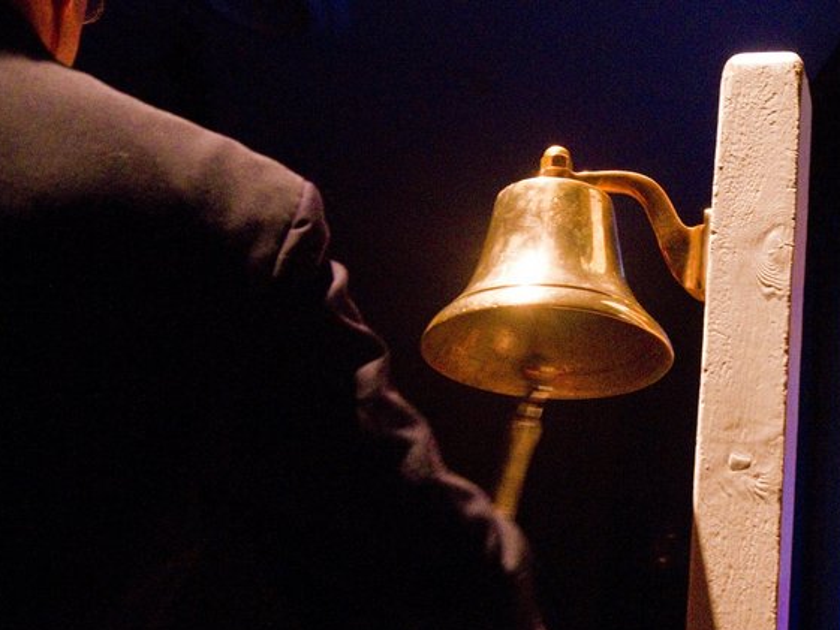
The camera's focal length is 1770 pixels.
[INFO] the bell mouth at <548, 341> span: 20 centimeters
